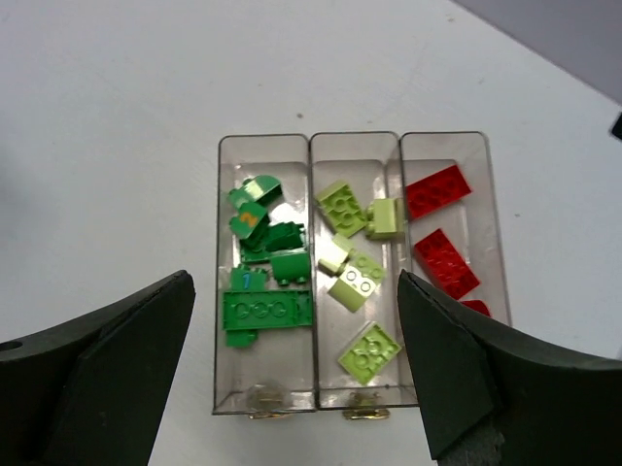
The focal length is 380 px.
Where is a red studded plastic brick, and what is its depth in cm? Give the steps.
Pixel: (448, 271)
Opposite edges: (423, 238), (465, 293)
Apparent size = √((465 - 423)² + (293 - 238)²) = 69 px
Real size ≈ 6.2 cm
Distance = focal length · real size / apparent size = 380 · 6.2 / 69 = 34.1 cm
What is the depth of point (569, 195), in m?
0.39
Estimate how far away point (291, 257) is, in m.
0.32
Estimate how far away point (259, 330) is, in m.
0.35
